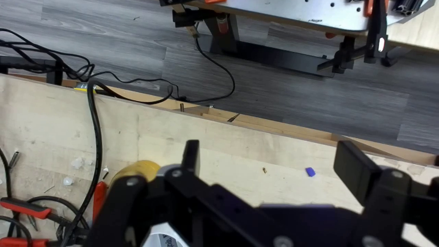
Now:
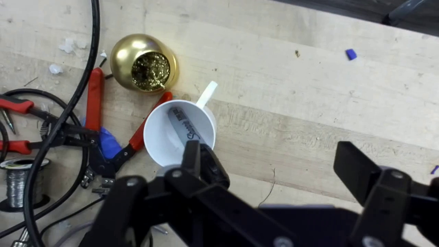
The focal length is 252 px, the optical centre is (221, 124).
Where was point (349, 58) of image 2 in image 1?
[309, 175]
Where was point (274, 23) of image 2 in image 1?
[244, 146]
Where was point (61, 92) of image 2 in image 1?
[73, 198]
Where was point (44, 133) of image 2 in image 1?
[59, 235]
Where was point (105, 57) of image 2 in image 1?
[107, 171]
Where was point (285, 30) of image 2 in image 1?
[254, 151]
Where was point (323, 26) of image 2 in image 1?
[285, 148]
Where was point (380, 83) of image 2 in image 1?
[337, 196]
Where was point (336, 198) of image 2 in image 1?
out of view
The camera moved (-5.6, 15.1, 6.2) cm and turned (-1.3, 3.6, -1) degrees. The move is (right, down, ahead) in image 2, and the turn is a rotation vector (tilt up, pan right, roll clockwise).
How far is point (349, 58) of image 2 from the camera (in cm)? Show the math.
Match in image 1: (309, 175)
Lens distortion: small
With the camera's turn undone = (309, 175) rotated by (1.3, -3.6, 1) degrees = (290, 169)
Shift in y = 169 - 58 = 111 px
Pixels from centre = 169 - 124 = 45 px
Depth = (focal length * move down - pixels from centre * move ahead) / shift = (252 * 15.1 - 45 * 6.2) / 111 = (3805.2 - 279) / 111 = 3526.2 / 111 = 31.8 cm
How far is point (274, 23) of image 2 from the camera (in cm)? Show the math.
Match in image 1: (244, 146)
Lens distortion: small
With the camera's turn undone = (244, 146) rotated by (1.3, -3.6, 1) degrees = (228, 140)
Shift in y = 140 - 23 = 117 px
Pixels from centre = 140 - 124 = 16 px
Depth = (focal length * move down - pixels from centre * move ahead) / shift = (252 * 15.1 - 16 * 6.2) / 117 = (3805.2 - 99.2) / 117 = 3706 / 117 = 31.7 cm
